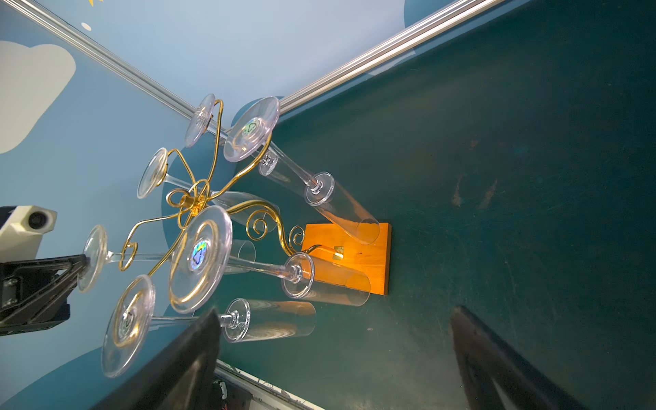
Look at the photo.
The distance separating the surface at (150,73) and the surface at (497,77) is roughly 0.974 m.
The distance separating the surface at (129,339) and the surface at (445,21) is roughly 0.678 m.
The distance separating the surface at (114,173) and the surface at (506,333) is roughly 0.986 m.
From where the picture was taken, the surface at (524,180) is about 0.351 m away.
